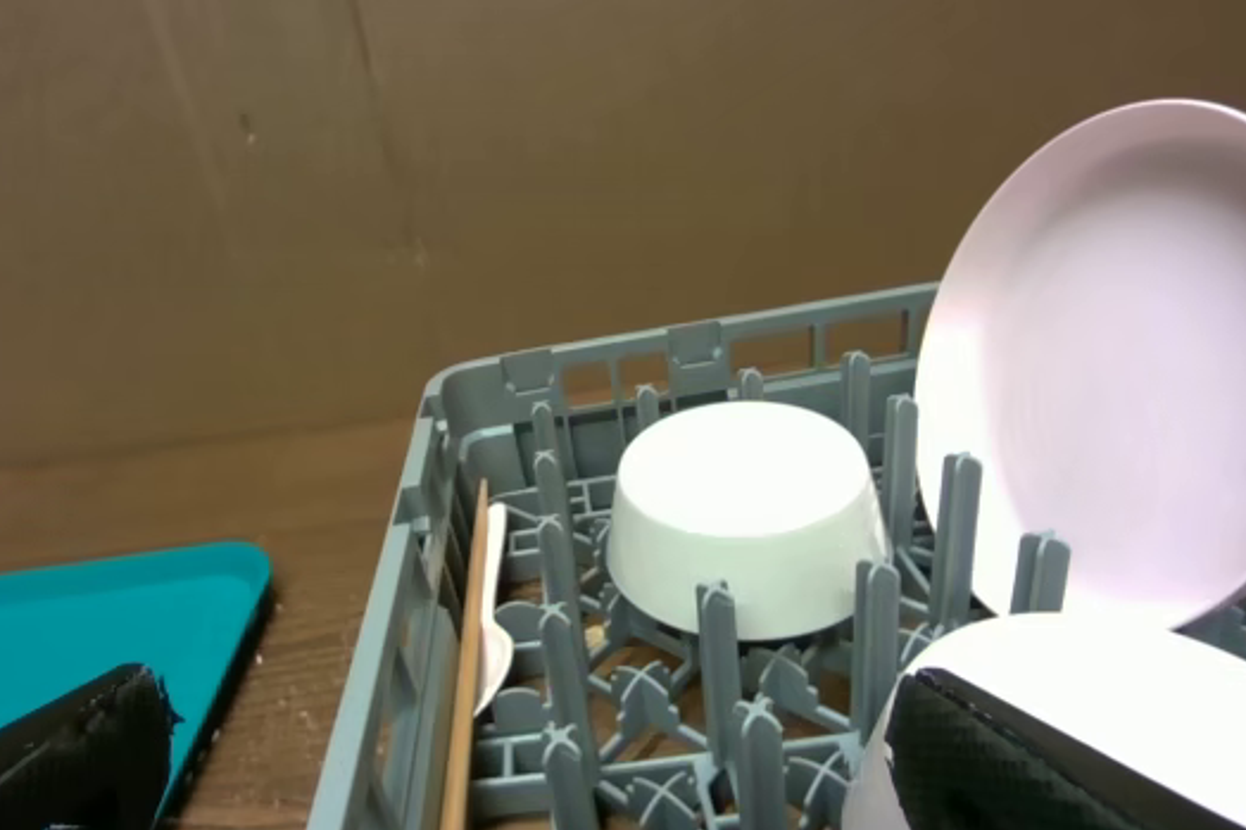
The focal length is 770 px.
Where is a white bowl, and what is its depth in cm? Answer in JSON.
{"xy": [743, 491], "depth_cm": 29.2}
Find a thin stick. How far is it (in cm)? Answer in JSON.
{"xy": [457, 762], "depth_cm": 26.6}
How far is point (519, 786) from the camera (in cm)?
28.4
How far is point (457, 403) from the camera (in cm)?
43.8
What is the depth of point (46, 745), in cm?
7.2
